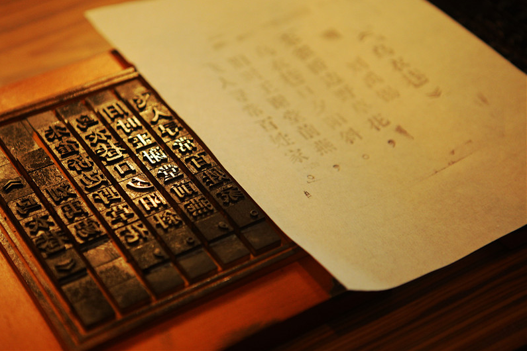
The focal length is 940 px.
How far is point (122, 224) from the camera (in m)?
0.319
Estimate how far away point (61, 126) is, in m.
0.351
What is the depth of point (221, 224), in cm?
32.0
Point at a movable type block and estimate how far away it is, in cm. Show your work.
Location: (88, 301)
Edge pixels: (71, 282), (104, 320)
Span in the image = sqrt((104 - 71)^2 + (320 - 282)^2) = 50 px
True span ≈ 1.6 cm
Distance from the camera = focal length * true span / span in the image = 940 * 1.6 / 50 = 30.1 cm
